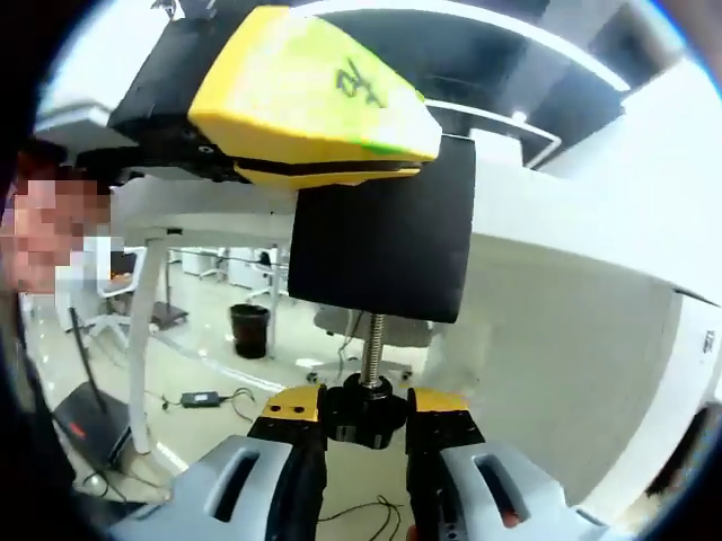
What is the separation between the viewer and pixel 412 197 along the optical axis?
0.060 m

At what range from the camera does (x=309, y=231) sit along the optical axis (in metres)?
0.065

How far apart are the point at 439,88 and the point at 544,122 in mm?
1487

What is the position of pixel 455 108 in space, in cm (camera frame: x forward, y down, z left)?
(243.6, -210.5, -107.0)

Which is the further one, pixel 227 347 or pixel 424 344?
pixel 227 347

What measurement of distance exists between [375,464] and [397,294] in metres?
0.876

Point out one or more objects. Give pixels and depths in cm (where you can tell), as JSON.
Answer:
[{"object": "waste bin", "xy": [251, 329], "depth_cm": 124.8}, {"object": "threaded screw", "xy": [371, 349], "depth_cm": 9.0}, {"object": "black knob", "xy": [363, 424], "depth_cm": 8.0}, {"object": "white leg", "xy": [141, 327]}, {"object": "black clamp fixture", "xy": [378, 242], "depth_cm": 6.3}]

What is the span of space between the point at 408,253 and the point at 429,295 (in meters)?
0.012

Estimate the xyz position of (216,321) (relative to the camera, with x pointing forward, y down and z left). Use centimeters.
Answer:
(163.7, 40.9, 127.7)

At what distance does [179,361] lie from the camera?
3.173 feet

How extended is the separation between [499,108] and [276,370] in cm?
362.0

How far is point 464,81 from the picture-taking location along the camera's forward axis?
2000mm

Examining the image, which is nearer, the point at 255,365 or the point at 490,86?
the point at 255,365

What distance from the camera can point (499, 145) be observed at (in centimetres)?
261.7

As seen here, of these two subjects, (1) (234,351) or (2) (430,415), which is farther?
(1) (234,351)

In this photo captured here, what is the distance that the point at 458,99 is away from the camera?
2.360 metres

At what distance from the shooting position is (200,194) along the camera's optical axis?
74mm

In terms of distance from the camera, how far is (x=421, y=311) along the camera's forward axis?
0.062m
